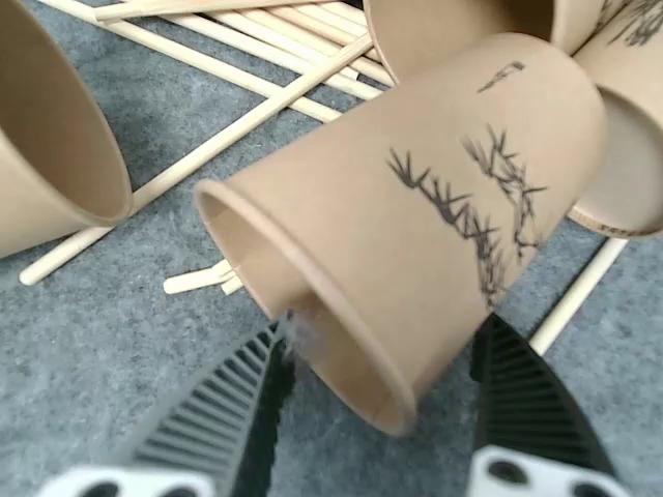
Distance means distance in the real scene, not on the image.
Report the point-to-point distance between point (367, 251) and point (345, 278). Tell me briefly.
Answer:
The distance is about 6 mm.
What distance is point (345, 278) from the camera at? Tell me briefly.
Answer:
It's 77 mm away.
how far away is point (639, 267) from point (42, 326)
Tell me briefly.
Answer:
Best guess: 204 mm.
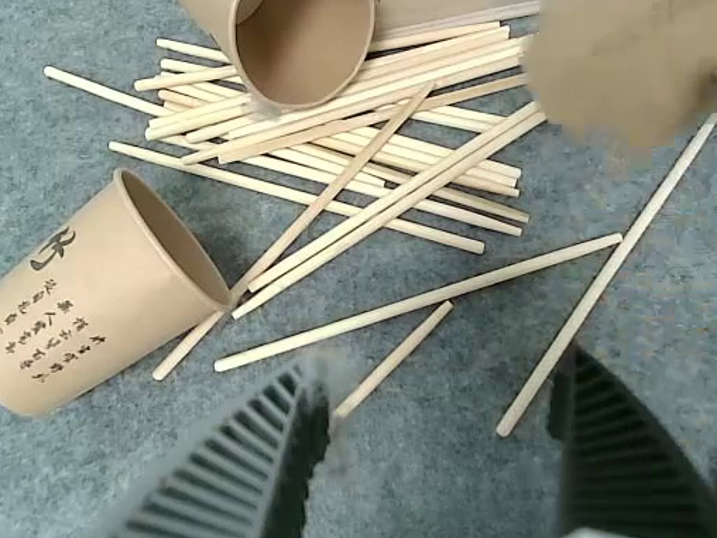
Report the point-to-point distance between point (356, 151) and point (369, 67). Tell me briefly.
Answer:
The distance is about 47 mm.
What distance is point (261, 88) from the camera at? Tell me briefly.
Answer:
It's 303 mm away.
how far away is point (261, 88) from point (610, 448)
Tell me briefly.
Answer:
Best guess: 252 mm.
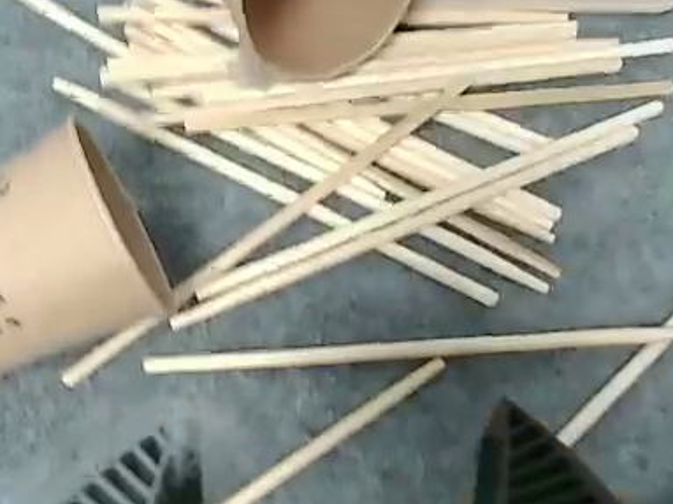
Report the point-to-point distance between point (269, 301) and point (408, 57). Tell me briefly.
Answer:
The distance is about 116 mm.
What distance is point (37, 462) from the camera at? Tell me briefly.
Answer:
It's 268 mm away.
how far away is point (658, 50) from point (43, 206)
Tell me briefly.
Answer:
Best guess: 258 mm.
